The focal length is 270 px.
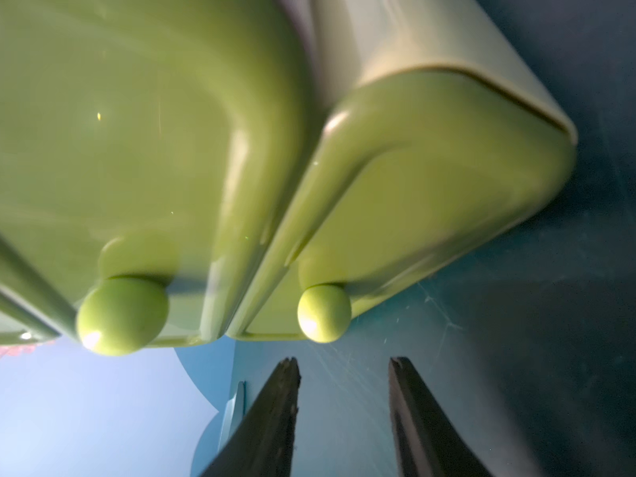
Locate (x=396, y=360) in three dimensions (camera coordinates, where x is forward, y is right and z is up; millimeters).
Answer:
(92, 27, -39)

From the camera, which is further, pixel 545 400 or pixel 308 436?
pixel 308 436

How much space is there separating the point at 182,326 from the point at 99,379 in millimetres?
750

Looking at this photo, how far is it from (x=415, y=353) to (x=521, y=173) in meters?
0.08

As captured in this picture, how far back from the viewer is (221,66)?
4.2 cm

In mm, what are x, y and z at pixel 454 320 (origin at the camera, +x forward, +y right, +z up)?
(100, 52, -29)

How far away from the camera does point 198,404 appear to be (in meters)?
0.75

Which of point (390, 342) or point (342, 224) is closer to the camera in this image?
point (342, 224)

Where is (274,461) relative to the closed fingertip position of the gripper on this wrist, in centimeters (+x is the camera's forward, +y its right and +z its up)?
(-2.4, -2.2, -0.5)

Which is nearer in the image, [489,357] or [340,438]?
[489,357]

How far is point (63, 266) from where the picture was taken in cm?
8.3

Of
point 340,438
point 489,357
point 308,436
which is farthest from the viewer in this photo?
point 308,436

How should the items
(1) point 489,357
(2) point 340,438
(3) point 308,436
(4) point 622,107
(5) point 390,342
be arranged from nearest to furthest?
1. (4) point 622,107
2. (1) point 489,357
3. (5) point 390,342
4. (2) point 340,438
5. (3) point 308,436

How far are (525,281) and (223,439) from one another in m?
0.62

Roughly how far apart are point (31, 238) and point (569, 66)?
153 millimetres

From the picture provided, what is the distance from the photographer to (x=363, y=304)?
0.14 metres

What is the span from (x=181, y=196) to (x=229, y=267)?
3.5cm

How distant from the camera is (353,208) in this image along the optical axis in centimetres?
6.9

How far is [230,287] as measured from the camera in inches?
4.22

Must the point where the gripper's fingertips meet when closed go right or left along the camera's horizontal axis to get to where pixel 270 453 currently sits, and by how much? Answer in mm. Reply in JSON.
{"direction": "left", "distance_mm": 22}

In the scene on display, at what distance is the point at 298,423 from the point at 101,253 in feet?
0.66

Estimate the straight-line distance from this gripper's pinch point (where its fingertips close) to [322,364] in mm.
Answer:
110

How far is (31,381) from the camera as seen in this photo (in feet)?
2.08

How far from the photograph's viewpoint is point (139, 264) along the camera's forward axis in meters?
0.09

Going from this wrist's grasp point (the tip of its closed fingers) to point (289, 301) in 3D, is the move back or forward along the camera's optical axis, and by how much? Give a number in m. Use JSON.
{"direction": "forward", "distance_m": 0.036}

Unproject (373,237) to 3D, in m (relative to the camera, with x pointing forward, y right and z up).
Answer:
(0.083, 0.018, 0.000)

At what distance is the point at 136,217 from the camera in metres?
0.07
